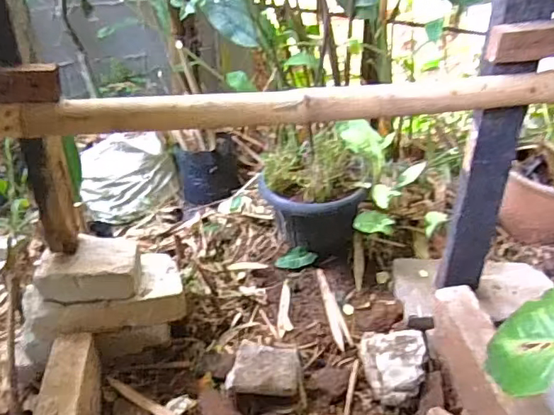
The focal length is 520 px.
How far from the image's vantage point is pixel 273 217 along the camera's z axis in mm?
1475

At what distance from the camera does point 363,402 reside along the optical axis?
105.9 centimetres

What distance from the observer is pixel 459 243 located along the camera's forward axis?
1.171 metres

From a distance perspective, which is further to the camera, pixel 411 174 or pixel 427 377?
pixel 411 174

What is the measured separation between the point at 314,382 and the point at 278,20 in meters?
1.054

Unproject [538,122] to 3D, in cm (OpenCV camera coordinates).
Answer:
(80.4, -26.3, 165.5)

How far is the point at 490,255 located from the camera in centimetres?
143.5

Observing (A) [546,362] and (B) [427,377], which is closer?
(A) [546,362]

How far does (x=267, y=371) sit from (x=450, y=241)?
497 millimetres

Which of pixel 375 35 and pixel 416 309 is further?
pixel 375 35

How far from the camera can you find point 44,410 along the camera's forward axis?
88.0 cm

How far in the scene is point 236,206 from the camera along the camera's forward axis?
1.487 metres

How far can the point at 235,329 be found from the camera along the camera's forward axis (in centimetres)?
119.5

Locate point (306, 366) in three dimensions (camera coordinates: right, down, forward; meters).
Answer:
(0.062, 0.341, 1.132)

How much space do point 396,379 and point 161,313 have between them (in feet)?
1.605

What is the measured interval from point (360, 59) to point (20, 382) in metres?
1.373

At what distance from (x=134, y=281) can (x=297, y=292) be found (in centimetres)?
41.8

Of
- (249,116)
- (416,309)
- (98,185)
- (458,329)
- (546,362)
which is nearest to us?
(546,362)

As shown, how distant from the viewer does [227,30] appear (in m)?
1.455

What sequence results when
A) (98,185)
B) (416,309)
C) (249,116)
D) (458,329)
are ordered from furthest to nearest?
(98,185) > (416,309) > (458,329) > (249,116)

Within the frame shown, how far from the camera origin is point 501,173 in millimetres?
1090

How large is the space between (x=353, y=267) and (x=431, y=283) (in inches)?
7.66

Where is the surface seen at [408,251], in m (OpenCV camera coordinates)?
(0.363, 0.122, 1.473)
